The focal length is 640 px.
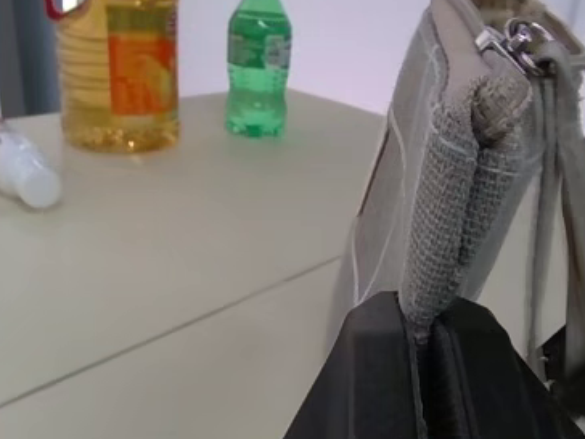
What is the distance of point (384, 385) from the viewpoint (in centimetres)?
6.9

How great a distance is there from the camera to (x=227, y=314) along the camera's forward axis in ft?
1.055

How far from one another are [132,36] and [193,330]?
278 millimetres

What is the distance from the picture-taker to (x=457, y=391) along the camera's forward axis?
67 mm

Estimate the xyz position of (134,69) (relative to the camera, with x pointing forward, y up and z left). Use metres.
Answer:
(0.508, 0.115, 0.121)

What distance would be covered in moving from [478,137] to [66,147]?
51.9 cm

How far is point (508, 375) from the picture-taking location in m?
0.069

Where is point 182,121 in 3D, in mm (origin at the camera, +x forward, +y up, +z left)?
(659, 98, 109)

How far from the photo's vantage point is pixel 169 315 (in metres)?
0.316

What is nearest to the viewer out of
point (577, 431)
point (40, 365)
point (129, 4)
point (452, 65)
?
point (577, 431)

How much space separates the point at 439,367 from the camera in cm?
7.4

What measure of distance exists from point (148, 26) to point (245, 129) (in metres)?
0.157

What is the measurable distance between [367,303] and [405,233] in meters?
0.011

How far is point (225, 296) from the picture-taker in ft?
1.103

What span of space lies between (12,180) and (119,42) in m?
0.139

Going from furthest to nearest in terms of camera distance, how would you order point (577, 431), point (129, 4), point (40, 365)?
point (129, 4) → point (40, 365) → point (577, 431)

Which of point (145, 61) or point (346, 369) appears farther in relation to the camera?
point (145, 61)

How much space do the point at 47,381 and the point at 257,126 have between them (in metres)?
0.397

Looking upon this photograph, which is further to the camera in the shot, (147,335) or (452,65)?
(147,335)

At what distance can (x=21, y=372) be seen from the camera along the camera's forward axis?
27.0cm

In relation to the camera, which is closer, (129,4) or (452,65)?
(452,65)

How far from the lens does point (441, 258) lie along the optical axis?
8.1cm

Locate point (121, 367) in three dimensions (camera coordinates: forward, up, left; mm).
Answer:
(277, -64, 73)
